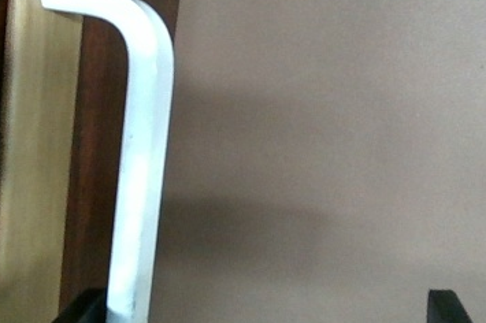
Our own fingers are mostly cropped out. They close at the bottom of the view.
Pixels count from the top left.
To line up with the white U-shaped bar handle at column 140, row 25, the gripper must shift left.
